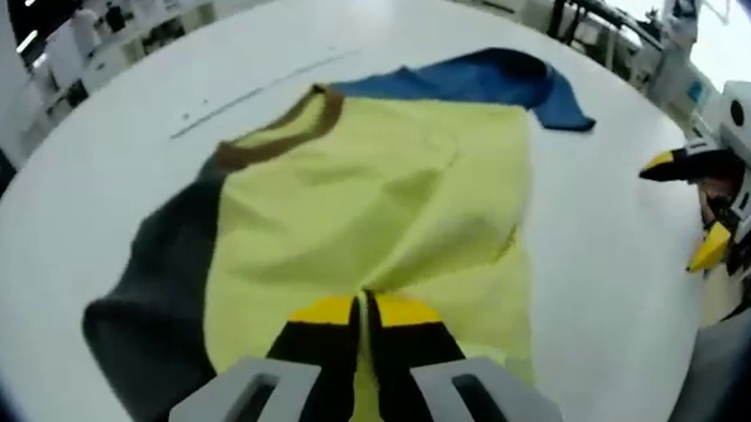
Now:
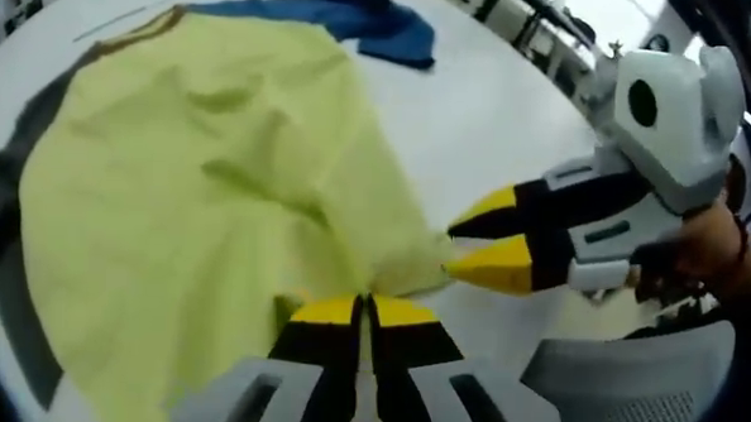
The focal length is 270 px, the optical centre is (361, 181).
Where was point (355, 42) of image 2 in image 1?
[533, 115]
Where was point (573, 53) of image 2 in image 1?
[620, 37]
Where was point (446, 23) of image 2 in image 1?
[557, 62]
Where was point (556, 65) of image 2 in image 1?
[611, 53]
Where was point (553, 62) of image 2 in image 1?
[608, 52]
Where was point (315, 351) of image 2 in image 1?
on the gripper
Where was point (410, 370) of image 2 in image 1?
on the gripper
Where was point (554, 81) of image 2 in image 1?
[611, 70]
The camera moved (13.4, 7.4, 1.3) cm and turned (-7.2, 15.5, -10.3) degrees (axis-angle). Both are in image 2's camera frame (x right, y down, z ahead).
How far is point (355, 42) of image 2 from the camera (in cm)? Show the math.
Match in image 1: (533, 115)
Lens distortion: too large to triangulate
Depth by eye ~ 26.4 cm
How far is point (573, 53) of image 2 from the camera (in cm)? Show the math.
Match in image 1: (620, 37)
Lens distortion: too large to triangulate
Depth by eye ~ 120.9 cm
